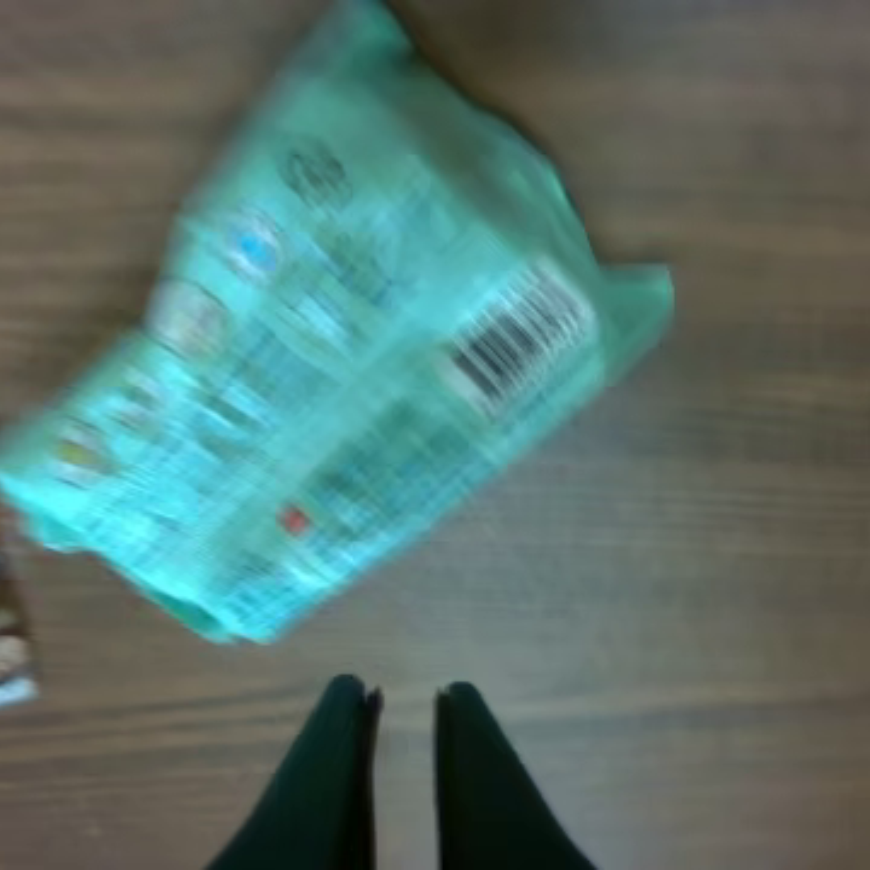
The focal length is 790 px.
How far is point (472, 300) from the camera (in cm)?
13.2
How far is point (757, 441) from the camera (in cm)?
17.5
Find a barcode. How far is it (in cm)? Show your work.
Location: (530, 327)
Opposite edges: (471, 383), (569, 290)
Size in pixels = √((569 - 471)² + (383 - 290)²) = 135 px
Real size ≈ 2.3 cm
Depth = focal length · real size / size in pixels = 790 · 2.3 / 135 = 13.5 cm
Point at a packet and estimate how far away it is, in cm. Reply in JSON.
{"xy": [390, 322], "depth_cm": 13.7}
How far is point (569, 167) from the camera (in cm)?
14.7
